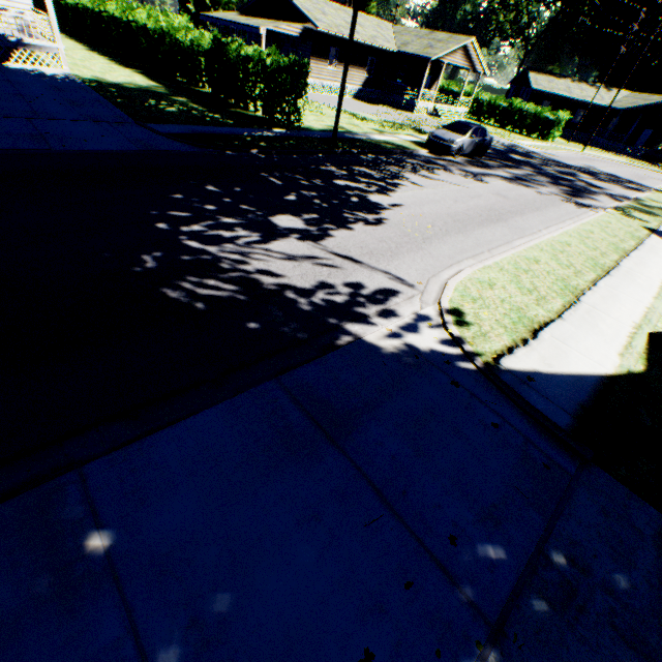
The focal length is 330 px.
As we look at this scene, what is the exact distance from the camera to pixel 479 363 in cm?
512

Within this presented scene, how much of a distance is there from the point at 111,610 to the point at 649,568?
4.87 m

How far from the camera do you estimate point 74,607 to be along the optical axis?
90.6 inches

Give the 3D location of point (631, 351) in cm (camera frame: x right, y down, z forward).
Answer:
(567, 38, 625)

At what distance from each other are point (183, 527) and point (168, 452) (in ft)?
2.46

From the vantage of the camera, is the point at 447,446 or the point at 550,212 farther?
the point at 550,212

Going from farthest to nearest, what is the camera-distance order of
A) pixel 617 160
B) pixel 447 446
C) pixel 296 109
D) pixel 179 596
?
pixel 617 160 > pixel 296 109 > pixel 447 446 > pixel 179 596

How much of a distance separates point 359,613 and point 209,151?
12.6 metres

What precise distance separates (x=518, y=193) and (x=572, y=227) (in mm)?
3789

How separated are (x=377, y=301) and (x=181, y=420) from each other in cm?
381

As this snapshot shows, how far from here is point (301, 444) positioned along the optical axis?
11.7 feet

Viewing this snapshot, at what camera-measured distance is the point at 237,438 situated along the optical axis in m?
3.51

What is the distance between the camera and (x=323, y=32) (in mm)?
27922

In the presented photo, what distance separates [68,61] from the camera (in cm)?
1934

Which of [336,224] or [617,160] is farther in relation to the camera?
[617,160]

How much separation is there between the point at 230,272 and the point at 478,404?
4535 mm

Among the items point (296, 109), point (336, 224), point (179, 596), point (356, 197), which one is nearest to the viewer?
point (179, 596)

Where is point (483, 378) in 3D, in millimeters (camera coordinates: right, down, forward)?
(2285, 705, 4957)

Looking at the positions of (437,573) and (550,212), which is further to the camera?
(550,212)

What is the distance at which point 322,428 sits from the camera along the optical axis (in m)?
3.78

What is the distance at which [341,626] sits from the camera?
99.5 inches

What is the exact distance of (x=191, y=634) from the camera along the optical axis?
232 cm

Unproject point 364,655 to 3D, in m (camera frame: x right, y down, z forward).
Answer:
(0.25, 2.38, 2.43)
